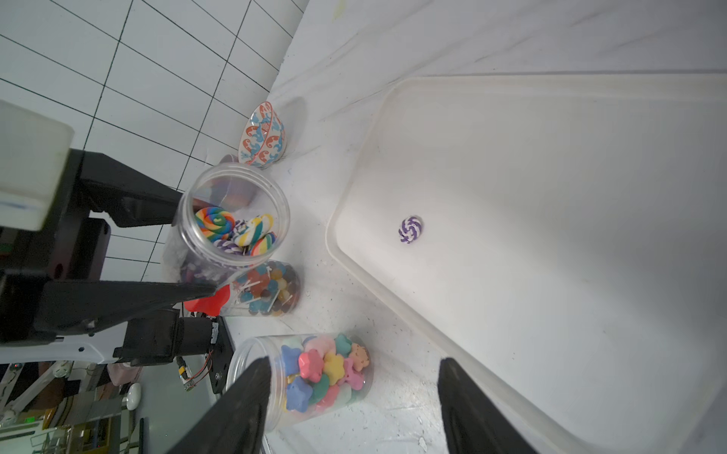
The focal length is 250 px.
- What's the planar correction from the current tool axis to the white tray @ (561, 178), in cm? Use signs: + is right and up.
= 15.3, 3.4
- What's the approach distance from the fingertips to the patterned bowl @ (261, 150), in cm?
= 38.7
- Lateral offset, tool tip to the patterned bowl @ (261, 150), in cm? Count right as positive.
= -16.3
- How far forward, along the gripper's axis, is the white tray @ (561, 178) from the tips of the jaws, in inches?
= 4.8
